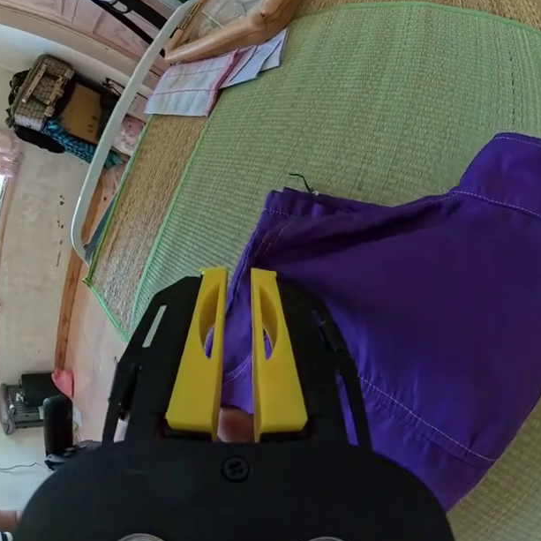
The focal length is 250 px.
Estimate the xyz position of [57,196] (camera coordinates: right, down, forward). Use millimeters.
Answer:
(-2565, -952, 2245)

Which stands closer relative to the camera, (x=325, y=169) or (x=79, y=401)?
(x=325, y=169)

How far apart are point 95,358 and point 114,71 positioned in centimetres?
289.3

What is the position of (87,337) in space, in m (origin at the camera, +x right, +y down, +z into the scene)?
(-2.223, 0.818, 2.438)

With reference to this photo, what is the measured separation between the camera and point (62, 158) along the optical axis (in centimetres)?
209.2

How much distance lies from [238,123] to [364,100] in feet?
0.776

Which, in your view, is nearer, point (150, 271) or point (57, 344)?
point (150, 271)

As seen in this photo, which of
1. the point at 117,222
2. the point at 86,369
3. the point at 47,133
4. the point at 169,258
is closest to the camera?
the point at 169,258

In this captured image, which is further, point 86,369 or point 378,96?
point 86,369

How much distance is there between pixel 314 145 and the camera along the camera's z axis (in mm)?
330

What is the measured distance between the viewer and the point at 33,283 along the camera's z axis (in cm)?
236.5

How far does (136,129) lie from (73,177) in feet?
4.485

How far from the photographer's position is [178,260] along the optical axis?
455 millimetres

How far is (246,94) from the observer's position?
1.401 feet

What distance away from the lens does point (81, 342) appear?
2556 mm

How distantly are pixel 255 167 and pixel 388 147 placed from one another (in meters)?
0.206

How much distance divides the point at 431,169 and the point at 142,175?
0.674m

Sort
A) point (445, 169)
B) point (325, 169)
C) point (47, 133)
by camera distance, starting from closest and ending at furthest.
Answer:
point (445, 169)
point (325, 169)
point (47, 133)

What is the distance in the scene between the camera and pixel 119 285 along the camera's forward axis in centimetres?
58.1

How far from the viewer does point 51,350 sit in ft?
9.161

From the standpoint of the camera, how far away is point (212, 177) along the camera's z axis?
0.440 m

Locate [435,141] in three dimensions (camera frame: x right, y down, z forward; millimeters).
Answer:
(200, -151, 239)

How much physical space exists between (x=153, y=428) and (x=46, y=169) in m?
3.456
